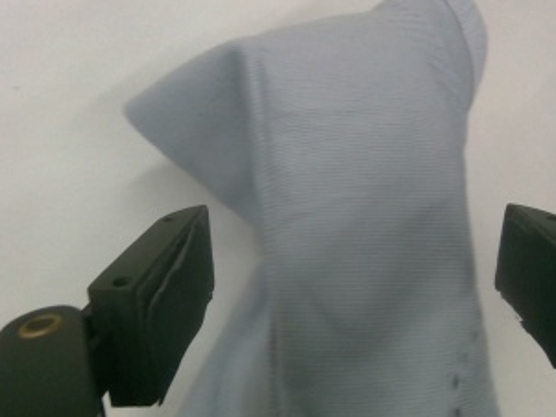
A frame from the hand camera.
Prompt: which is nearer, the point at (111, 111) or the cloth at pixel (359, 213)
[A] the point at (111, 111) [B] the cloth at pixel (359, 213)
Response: B

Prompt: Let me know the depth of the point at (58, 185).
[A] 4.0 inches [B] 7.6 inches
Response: B

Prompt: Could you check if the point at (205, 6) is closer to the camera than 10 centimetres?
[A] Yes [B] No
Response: B

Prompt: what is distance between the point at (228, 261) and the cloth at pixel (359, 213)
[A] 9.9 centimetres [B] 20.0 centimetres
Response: A

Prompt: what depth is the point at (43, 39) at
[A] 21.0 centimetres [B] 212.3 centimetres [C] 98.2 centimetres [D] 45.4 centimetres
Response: A

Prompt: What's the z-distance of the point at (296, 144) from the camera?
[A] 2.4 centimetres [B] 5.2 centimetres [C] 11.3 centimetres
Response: C

